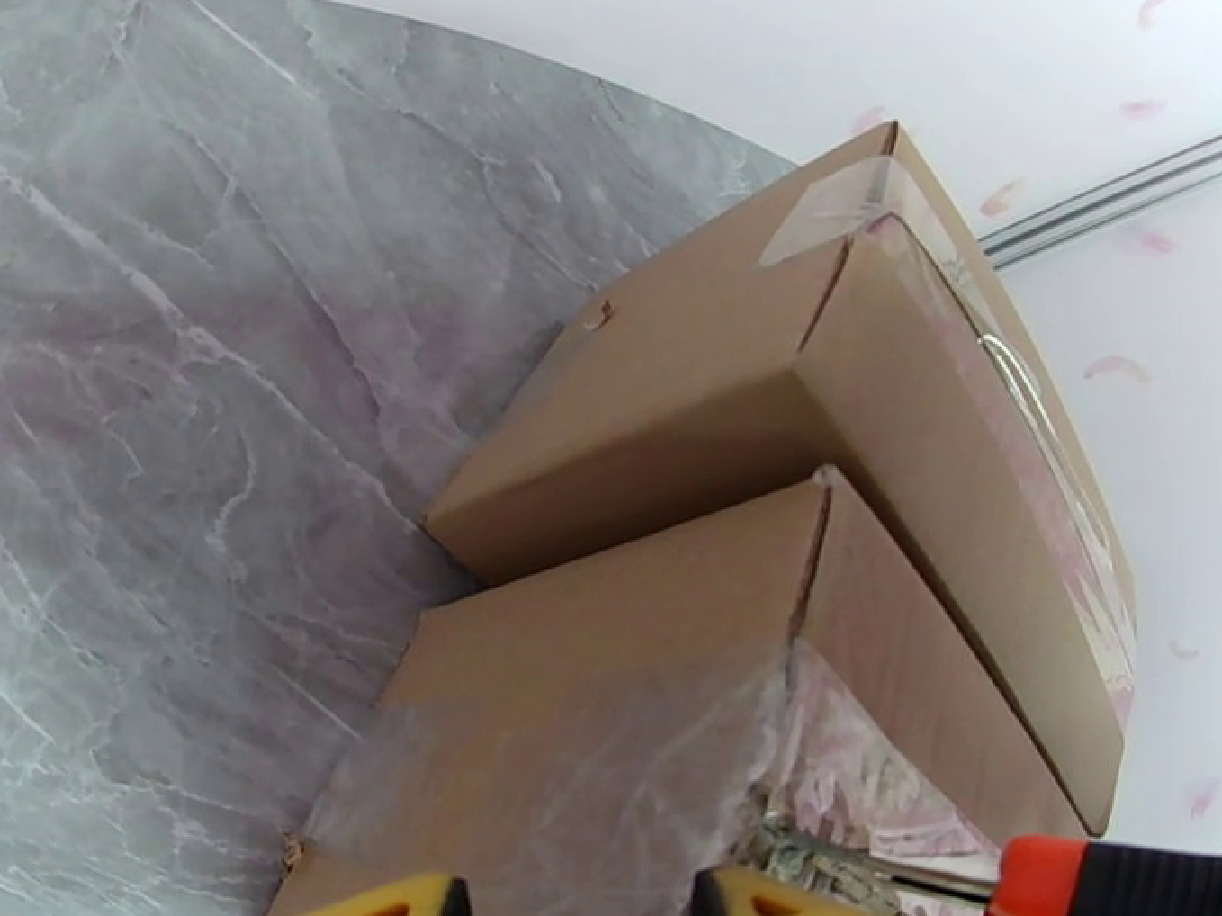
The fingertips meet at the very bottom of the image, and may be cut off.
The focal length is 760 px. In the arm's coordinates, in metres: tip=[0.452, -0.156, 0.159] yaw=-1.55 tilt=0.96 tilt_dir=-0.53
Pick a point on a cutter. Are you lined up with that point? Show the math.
Cutter: pixel (1141, 898)
Going straight down, the gripper lands at: (286, 801)
Offset right in the image ≈ 0.035 m
Offset up in the image ≈ -0.006 m
Image right, in the arm's axes = (cos(yaw), sin(yaw)) = (cos(-1.55), sin(-1.55)) = (0.021, -1.000)
Image up, in the arm's axes = (-sin(yaw), cos(yaw)) = (1.000, 0.021)
Move = offset right * image right + offset up * image up = 0.035 * (0.021, -1.000) + (-0.006) * (1.000, 0.021) = (-0.005, -0.035) m
Goal = tip + move = (0.452, -0.156) + (-0.005, -0.035) = (0.447, -0.191) m
Distance to move = sqrt((-0.005)^2 + (-0.035)^2) = 0.035 m
Lined up (within 0.02 m)? 0.035 >= 0.02, so no
